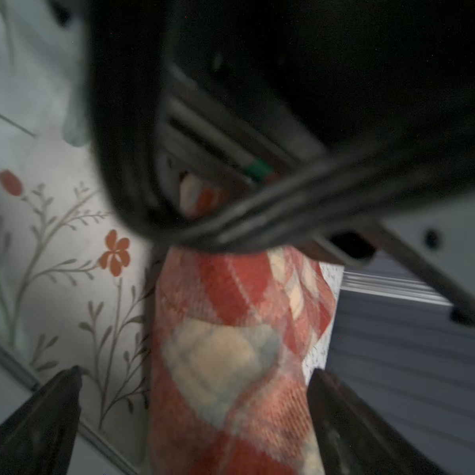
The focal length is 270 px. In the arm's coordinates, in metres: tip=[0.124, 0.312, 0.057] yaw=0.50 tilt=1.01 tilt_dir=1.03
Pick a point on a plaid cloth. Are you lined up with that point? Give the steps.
Plaid cloth: pixel (243, 310)
Where the gripper would land if lowered straight down: (114, 347)
Offset right in the picture ≈ 0.022 m
Offset up in the picture ≈ 0.021 m
Picture right, in the arm's axes = (cos(yaw), sin(yaw)) = (cos(0.50), sin(0.50)) = (0.878, 0.479)
Picture up, in the arm's axes = (-sin(yaw), cos(yaw)) = (-0.479, 0.878)
Move = offset right × picture right + offset up × picture up = 0.022 × (0.878, 0.479) + 0.021 × (-0.479, 0.878) = (0.009, 0.029) m
New position = tip + move = (0.124, 0.312) + (0.009, 0.029) = (0.133, 0.341) m
Length of the move = √(0.009² + 0.029²) = 0.030 m
Lined up (within 0.02 m)? 0.030 ≥ 0.02, so no
